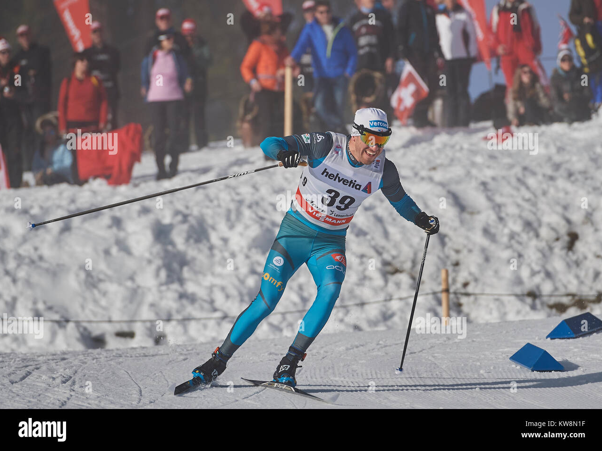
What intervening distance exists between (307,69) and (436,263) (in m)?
5.00

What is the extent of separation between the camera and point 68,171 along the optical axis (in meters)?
11.6

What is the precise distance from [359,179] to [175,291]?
4.59m

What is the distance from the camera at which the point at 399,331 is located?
24.0ft

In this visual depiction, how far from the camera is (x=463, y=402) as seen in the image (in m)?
4.33

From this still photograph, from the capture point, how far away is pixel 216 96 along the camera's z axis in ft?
42.6

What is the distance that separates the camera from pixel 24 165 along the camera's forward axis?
11771mm

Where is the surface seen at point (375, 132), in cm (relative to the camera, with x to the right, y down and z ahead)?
(51, -63, 441)

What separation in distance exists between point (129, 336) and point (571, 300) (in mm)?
5909

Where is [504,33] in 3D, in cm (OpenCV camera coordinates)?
(424, -400, 1350)

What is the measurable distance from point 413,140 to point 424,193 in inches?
117

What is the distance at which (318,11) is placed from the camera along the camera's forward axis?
41.1 feet

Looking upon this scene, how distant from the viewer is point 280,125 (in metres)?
12.3

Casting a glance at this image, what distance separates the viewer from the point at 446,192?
10.5 m

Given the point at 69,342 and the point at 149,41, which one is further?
the point at 149,41

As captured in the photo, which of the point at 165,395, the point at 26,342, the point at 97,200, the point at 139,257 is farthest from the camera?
the point at 97,200

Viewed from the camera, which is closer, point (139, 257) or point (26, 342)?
point (26, 342)

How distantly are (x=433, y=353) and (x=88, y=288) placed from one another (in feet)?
15.1

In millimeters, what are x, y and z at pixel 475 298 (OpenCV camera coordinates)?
(2378, 1000, 8810)

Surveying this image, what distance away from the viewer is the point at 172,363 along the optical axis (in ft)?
18.9

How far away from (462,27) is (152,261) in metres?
8.30

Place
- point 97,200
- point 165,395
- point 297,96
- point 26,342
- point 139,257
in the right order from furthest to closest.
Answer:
point 297,96 → point 97,200 → point 139,257 → point 26,342 → point 165,395

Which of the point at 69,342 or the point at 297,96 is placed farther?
the point at 297,96
